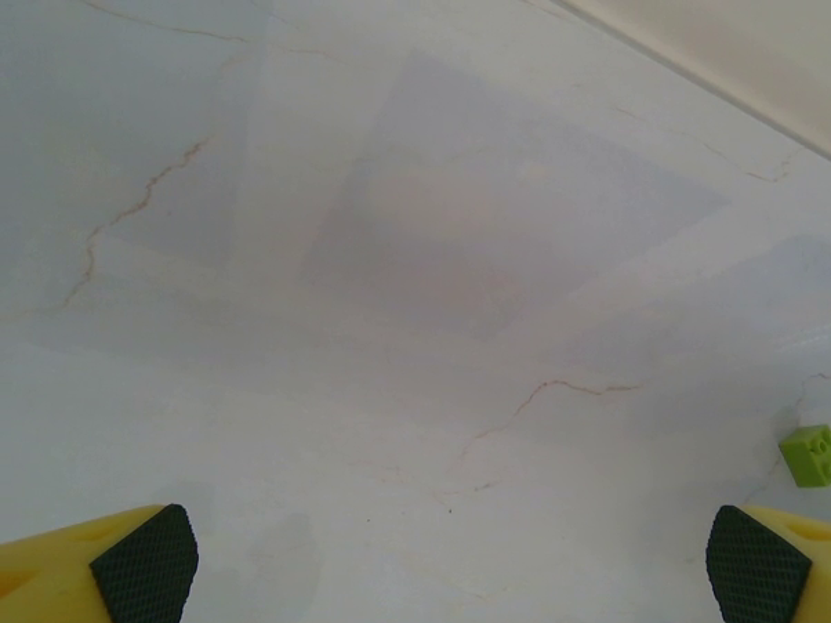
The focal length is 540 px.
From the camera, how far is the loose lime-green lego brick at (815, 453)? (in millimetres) About 353 mm.
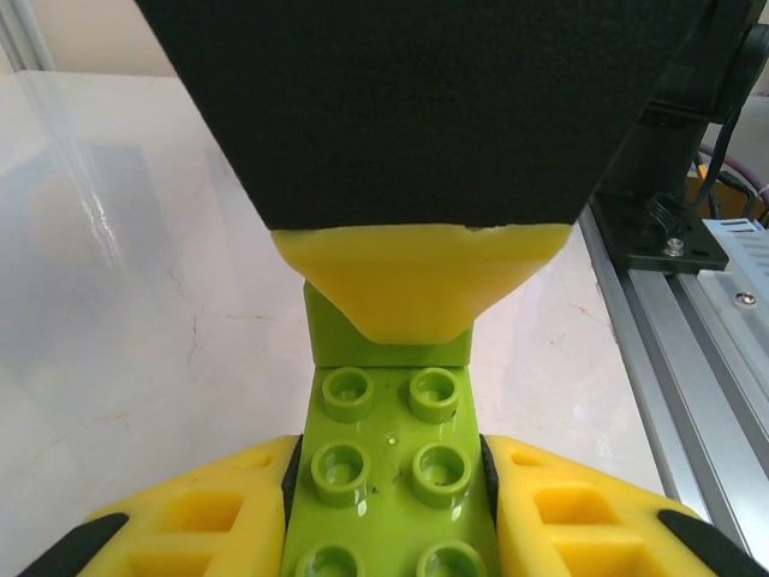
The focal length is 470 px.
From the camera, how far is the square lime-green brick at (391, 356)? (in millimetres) About 94 mm.
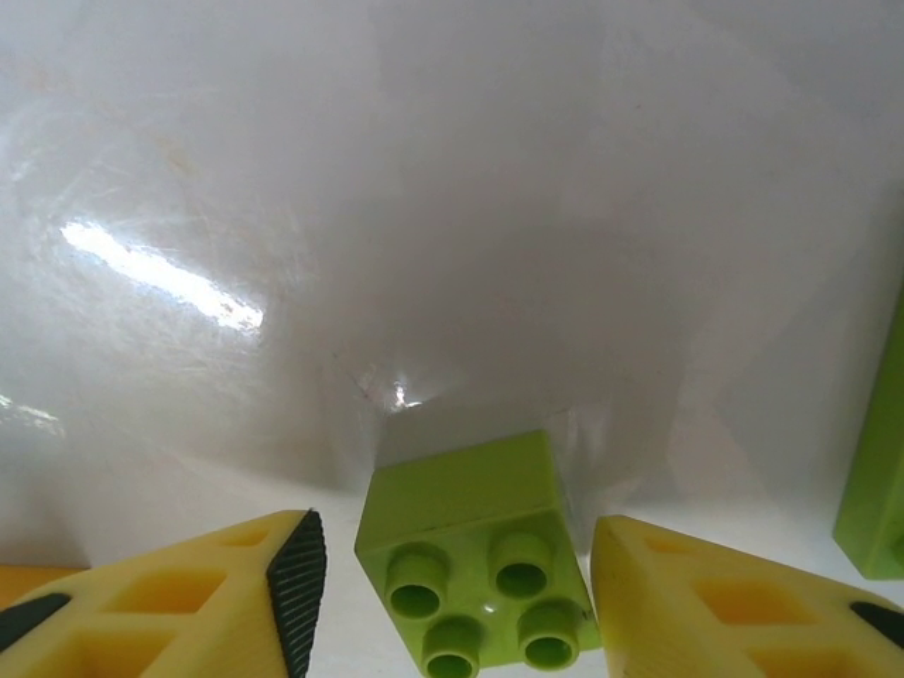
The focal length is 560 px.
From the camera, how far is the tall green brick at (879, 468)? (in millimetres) About 88 mm.
